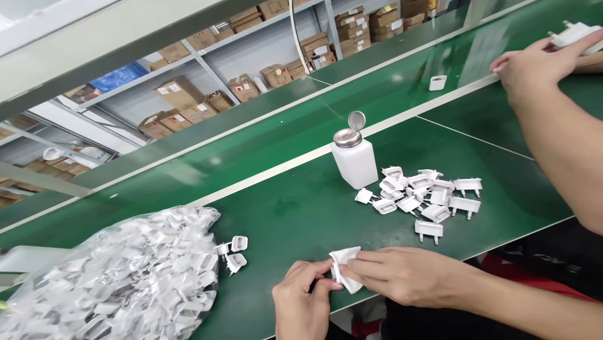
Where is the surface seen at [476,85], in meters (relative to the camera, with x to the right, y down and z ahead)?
(0.475, -0.305, 0.472)

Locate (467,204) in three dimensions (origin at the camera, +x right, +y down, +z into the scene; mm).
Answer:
(255, 69, 279)

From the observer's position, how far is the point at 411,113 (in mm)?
482

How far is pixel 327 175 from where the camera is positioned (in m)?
0.424

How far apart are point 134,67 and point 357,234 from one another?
11.456 ft

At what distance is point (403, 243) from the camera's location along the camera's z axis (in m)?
0.286

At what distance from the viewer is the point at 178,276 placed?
0.335 metres

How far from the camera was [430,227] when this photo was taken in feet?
0.893

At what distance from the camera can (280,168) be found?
500mm

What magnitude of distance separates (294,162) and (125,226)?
43.7 centimetres

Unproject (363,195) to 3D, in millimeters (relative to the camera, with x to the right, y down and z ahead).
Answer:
(119, 64, 345)

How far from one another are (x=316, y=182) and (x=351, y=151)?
168mm

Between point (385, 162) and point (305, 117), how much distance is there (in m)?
0.407

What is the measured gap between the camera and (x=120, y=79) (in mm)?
2260

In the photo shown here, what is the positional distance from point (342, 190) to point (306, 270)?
0.655 ft

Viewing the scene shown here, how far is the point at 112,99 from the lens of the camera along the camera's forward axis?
3.099m

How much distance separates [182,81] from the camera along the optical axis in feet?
8.918
